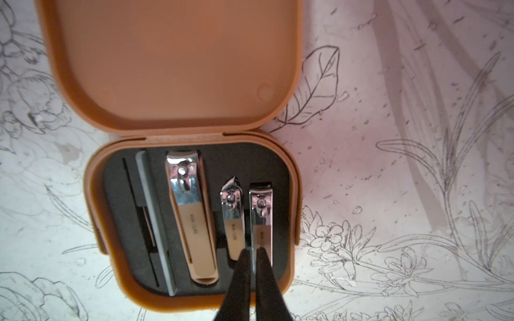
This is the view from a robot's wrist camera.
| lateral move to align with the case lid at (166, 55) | 4cm left |
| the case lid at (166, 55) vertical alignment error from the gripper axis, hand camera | 9cm up |
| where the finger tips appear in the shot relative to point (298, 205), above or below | below |
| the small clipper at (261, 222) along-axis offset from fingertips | 1cm |
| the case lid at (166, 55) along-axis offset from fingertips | 3cm |
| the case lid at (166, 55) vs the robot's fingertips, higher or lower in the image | higher |
